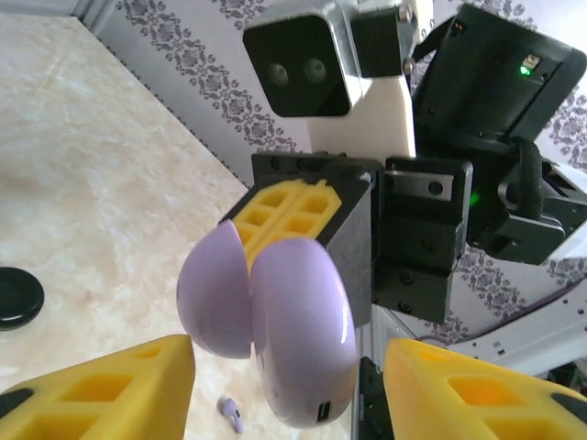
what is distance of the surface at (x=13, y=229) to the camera 311 millimeters.
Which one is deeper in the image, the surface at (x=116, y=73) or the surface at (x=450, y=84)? The surface at (x=116, y=73).
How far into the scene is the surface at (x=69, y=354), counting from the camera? 284 millimeters.
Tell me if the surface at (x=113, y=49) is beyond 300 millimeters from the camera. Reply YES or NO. YES.
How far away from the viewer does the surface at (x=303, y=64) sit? 136 millimeters.
